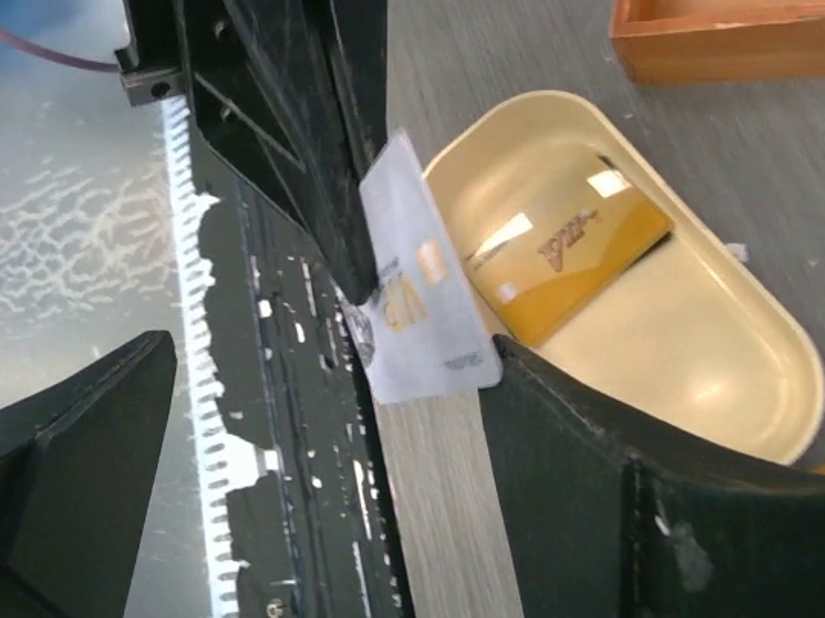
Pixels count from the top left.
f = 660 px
The range from the camera to the white credit card @ (421, 337) is 6.1 in.
The arm's lateral step to align the jaws with the white credit card @ (421, 337) is 0.9 in right.
